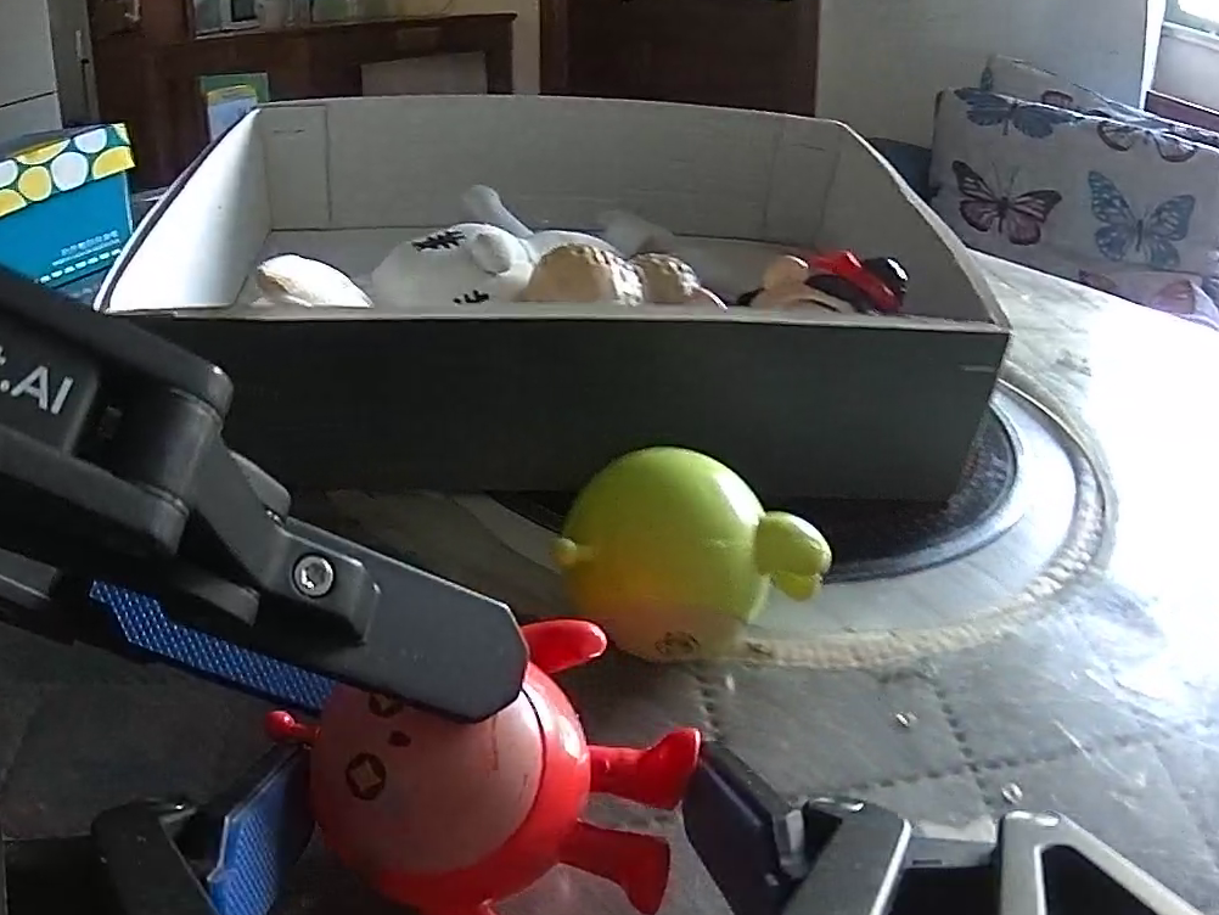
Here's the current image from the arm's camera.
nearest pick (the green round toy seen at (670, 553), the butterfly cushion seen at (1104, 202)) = green round toy
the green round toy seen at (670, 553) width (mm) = 48
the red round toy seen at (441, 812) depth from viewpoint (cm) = 11.8
